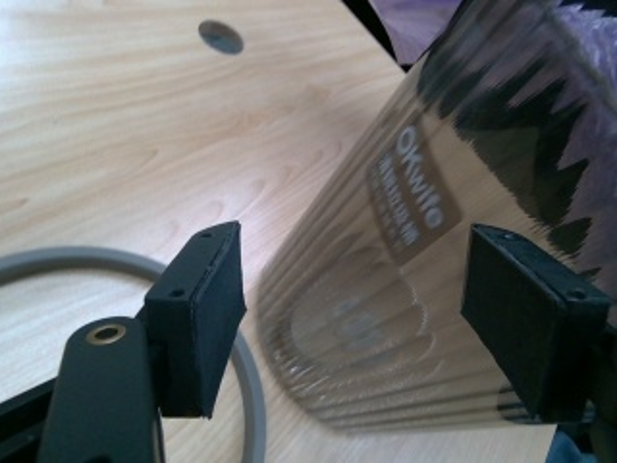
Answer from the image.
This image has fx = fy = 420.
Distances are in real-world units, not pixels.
[request] how far the spot at pixel <74, 205> from the spot at pixel <228, 292>
[reply] about 242 mm
[request] How far away from the viewer does the spot at pixel <164, 27> sit?
[reply] about 410 mm
[request] Estimate how far from the lens the spot at pixel <342, 425> is.
[reply] about 277 mm
[request] The spot at pixel <228, 292> closer than the spot at pixel <490, 369>? Answer yes or no.
[reply] yes
[request] how far between the spot at pixel <342, 425> and the spot at pixel <610, 409>
[reply] about 239 mm
[request] Which is more close to camera, the spot at pixel <74, 205> or the spot at pixel <610, 409>?
[reply] the spot at pixel <610, 409>
[request] Are the camera and the spot at pixel <211, 354> less than 50 mm apart? Answer yes or no.
[reply] no
[request] Length of the straight line joining the spot at pixel <164, 27> and the spot at pixel <490, 369>?
[reply] about 413 mm
